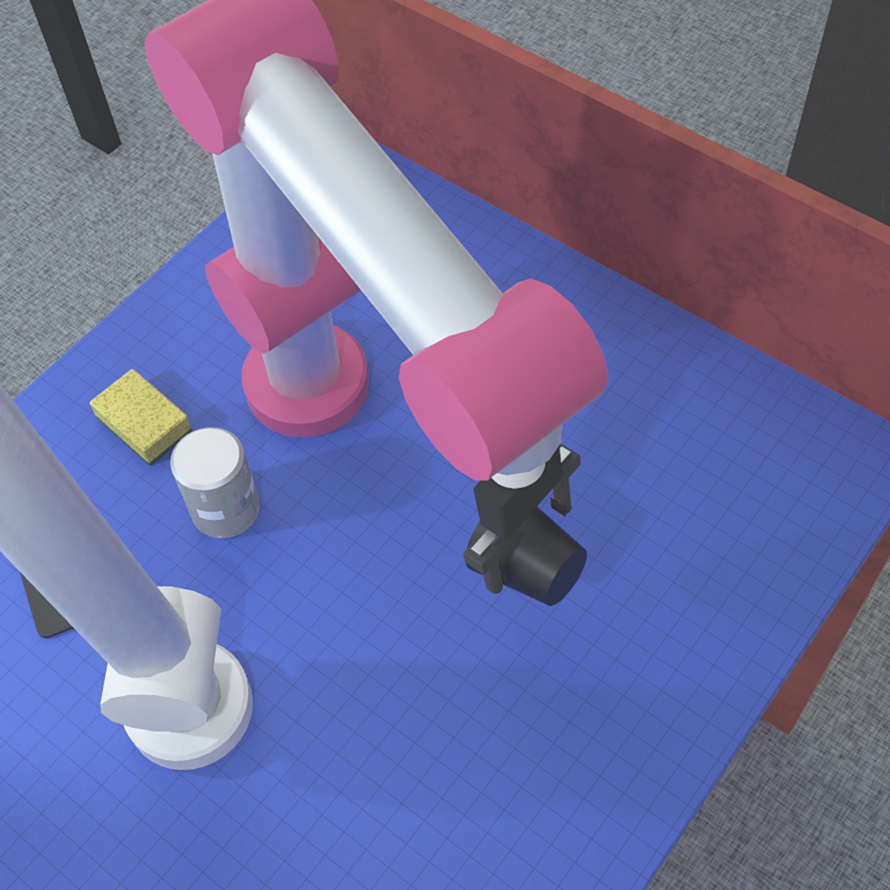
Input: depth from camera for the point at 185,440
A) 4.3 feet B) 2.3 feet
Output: A) 4.3 feet
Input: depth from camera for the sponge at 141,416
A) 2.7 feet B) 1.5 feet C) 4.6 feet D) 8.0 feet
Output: C) 4.6 feet
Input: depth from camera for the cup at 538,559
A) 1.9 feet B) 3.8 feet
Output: B) 3.8 feet
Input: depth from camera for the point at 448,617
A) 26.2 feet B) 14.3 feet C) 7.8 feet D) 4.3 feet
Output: D) 4.3 feet
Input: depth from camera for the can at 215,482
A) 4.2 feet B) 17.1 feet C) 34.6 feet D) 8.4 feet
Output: A) 4.2 feet
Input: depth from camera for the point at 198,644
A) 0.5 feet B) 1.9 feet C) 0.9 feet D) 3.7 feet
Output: D) 3.7 feet
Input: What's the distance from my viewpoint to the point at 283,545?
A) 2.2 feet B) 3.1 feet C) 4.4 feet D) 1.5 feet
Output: C) 4.4 feet
